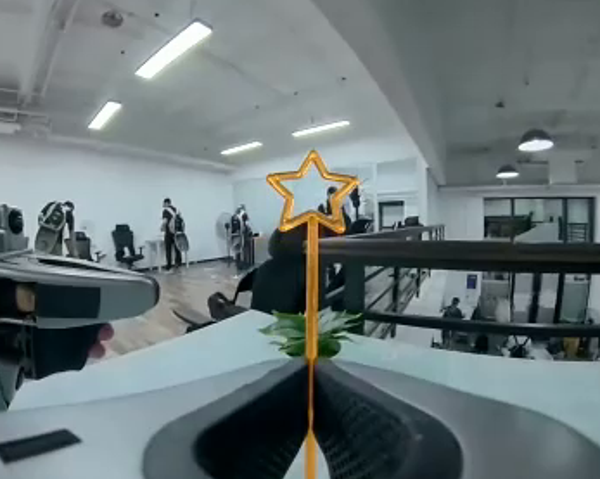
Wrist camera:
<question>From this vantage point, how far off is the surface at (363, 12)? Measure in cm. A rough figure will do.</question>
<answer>Maybe 109 centimeters.</answer>
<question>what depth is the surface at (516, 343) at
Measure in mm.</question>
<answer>3765 millimeters from the camera.</answer>
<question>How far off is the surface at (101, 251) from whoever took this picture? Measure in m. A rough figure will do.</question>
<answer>The depth is 4.63 meters.</answer>
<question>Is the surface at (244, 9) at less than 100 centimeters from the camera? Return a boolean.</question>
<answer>False</answer>
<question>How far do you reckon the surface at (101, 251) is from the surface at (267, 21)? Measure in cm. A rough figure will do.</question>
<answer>approx 504 centimeters</answer>
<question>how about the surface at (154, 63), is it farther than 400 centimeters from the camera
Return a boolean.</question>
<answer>False</answer>
